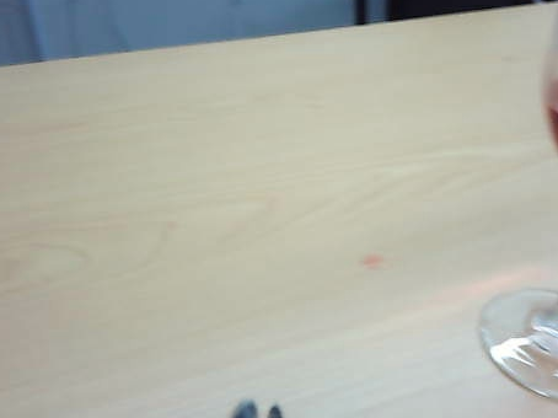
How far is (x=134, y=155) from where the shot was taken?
461mm

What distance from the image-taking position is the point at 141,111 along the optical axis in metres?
0.531

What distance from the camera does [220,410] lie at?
0.257 metres

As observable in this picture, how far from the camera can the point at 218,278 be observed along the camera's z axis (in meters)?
0.331

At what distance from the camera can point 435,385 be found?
0.262 meters

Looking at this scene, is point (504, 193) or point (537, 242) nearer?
point (537, 242)

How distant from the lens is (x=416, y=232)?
0.361m

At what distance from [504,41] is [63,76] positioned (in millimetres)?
520

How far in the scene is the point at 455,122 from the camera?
495 millimetres

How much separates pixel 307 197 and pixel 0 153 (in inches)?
10.13

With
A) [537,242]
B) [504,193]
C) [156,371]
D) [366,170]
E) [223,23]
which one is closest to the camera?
[156,371]

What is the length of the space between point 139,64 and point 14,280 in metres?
0.365

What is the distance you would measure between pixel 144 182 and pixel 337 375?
0.225 metres

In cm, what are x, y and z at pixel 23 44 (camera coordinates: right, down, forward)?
(-74.1, -47.9, 168.4)

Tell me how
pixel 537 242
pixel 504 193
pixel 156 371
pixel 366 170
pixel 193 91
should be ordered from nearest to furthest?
pixel 156 371
pixel 537 242
pixel 504 193
pixel 366 170
pixel 193 91

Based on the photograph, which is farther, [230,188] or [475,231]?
[230,188]

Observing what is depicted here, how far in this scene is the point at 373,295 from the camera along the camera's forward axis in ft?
1.029

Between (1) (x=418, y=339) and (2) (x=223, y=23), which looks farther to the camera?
(2) (x=223, y=23)

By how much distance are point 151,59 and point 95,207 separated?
0.998 ft

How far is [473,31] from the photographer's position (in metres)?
0.718

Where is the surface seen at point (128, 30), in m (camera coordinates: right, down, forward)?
(-0.460, -0.550, 1.748)

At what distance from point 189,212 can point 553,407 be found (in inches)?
9.82

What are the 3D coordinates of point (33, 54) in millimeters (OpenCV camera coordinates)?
(-723, -457, 1707)
